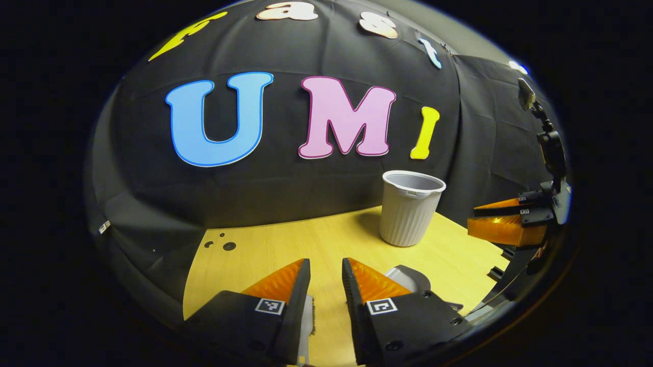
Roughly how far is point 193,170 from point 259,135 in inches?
10.16

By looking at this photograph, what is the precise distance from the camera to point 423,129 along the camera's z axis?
0.653 metres

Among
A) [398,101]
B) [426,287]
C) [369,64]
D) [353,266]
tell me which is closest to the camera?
[353,266]

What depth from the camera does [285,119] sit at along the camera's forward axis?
44.0cm

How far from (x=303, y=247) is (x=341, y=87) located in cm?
63.4

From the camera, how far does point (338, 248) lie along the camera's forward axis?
0.532 metres

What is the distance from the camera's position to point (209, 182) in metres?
0.436

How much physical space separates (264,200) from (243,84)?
438 millimetres

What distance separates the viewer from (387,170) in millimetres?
680

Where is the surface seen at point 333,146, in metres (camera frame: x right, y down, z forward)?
(0.025, -0.155, 0.539)

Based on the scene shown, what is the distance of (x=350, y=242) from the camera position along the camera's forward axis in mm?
561

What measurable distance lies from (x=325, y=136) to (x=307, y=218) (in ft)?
1.277

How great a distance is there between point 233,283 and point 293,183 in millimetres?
428

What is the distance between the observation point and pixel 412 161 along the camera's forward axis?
714 millimetres

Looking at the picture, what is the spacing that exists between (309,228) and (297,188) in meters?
0.205

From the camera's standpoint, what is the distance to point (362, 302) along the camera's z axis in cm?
7.2

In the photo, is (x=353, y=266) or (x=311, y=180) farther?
(x=311, y=180)

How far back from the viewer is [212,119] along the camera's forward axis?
0.348 m

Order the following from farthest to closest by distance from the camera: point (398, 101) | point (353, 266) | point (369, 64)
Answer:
point (398, 101) → point (369, 64) → point (353, 266)

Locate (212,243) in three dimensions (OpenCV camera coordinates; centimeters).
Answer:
(-44.3, 25.8, 48.9)

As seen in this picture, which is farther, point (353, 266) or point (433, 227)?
point (433, 227)

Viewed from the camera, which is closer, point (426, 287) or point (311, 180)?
point (426, 287)

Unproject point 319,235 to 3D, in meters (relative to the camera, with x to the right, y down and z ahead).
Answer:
(-0.025, 0.218, 0.603)
